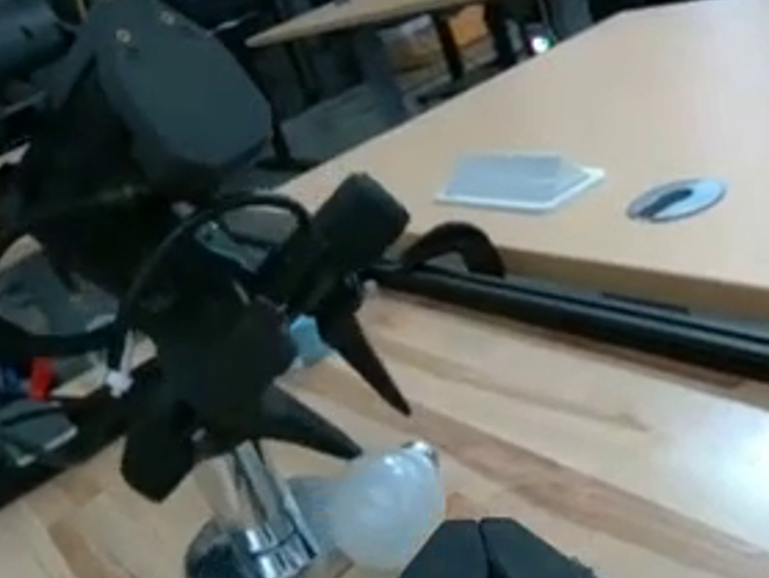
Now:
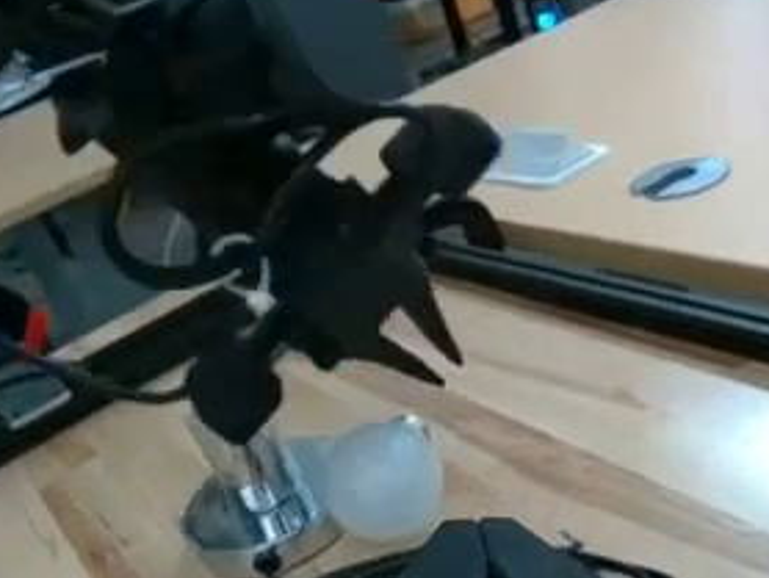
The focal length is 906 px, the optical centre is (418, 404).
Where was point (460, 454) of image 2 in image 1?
[465, 483]
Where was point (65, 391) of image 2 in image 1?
[70, 427]
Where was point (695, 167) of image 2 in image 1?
[691, 188]
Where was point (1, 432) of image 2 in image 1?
[8, 470]
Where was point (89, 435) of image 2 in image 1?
[97, 471]
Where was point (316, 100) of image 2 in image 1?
moved
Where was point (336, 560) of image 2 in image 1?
out of view
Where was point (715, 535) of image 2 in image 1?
[720, 558]
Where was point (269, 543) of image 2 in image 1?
out of view
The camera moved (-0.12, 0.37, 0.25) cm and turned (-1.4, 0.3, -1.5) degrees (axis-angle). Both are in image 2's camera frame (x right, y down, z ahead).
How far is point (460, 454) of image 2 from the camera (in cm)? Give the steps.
Match in image 1: (465, 483)
Lens distortion: small
With the camera's turn undone = (465, 483) rotated by (1.4, -0.3, 1.5) degrees = (458, 462)
Parallax in y = 462 - 454 = 8 px, too small to triangulate
Depth: about 49.1 cm
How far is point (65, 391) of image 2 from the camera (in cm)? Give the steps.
Match in image 1: (70, 427)
Lens distortion: small
With the camera's turn undone = (70, 427) rotated by (1.4, -0.3, 1.5) degrees = (64, 396)
Parallax in y = 396 - 391 = 5 px, too small to triangulate
Depth: about 69.7 cm
